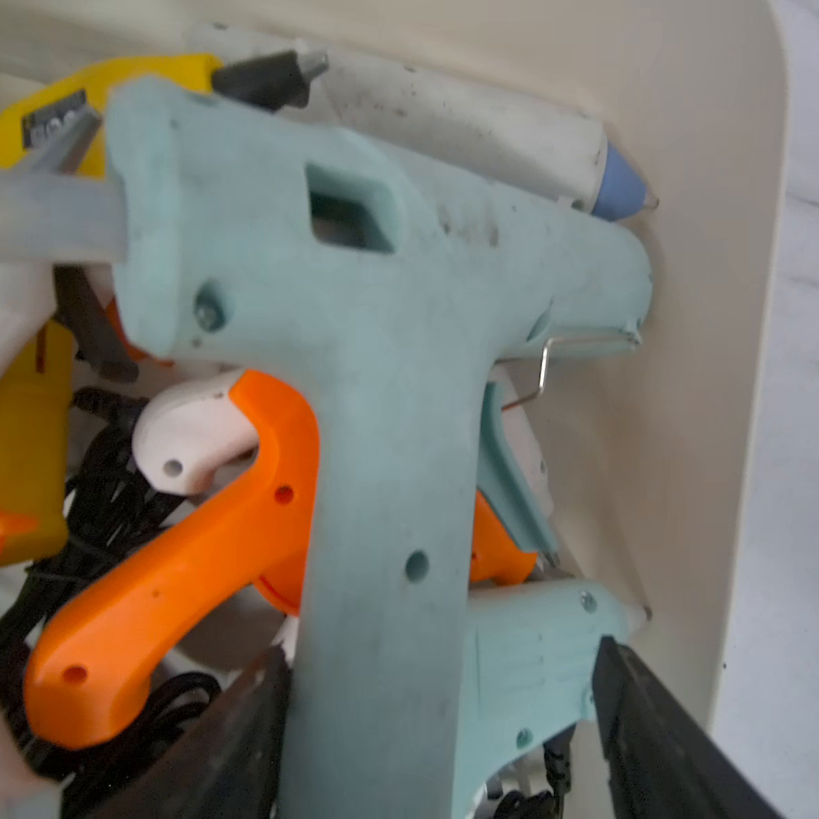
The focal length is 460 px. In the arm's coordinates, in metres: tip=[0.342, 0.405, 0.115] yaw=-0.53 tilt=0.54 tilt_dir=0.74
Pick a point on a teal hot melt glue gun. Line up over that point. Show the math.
Teal hot melt glue gun: pixel (379, 426)
Where the gripper would land: (453, 671)
Error right in the picture ≈ -0.016 m
Error up in the picture ≈ 0.047 m
Picture right, in the arm's axes = (cos(yaw), sin(yaw)) = (cos(-0.53), sin(-0.53)) = (0.863, -0.506)
Picture up, in the arm's axes = (-sin(yaw), cos(yaw)) = (0.506, 0.863)
Move = error right × picture right + error up × picture up = -0.016 × (0.863, -0.506) + 0.047 × (0.506, 0.863) = (0.010, 0.049) m
Target = tip + move = (0.342, 0.405) + (0.010, 0.049) = (0.352, 0.454) m
Length of the move = √(0.010² + 0.049²) = 0.050 m
Already lined up (within 0.02 m)? 0.050 ≥ 0.02, so no
